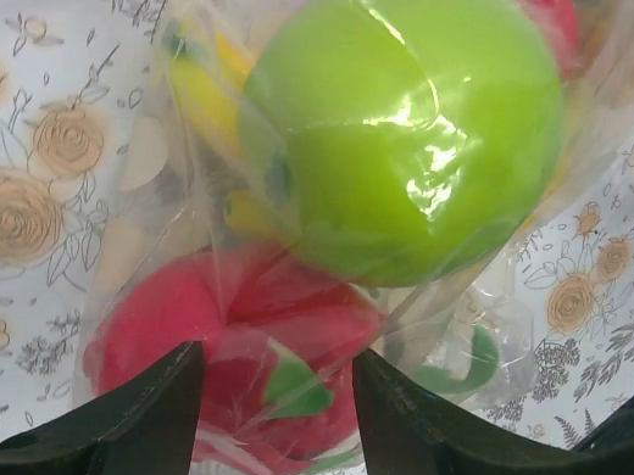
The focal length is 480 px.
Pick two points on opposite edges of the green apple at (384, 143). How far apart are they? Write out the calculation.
Actual size ~ 7.6 cm
Edge pixels: (242, 143), (560, 143)
Size in the image = 560 - 242 = 318 px
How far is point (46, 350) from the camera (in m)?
0.218
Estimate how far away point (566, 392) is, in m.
0.331
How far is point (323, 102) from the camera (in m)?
0.102
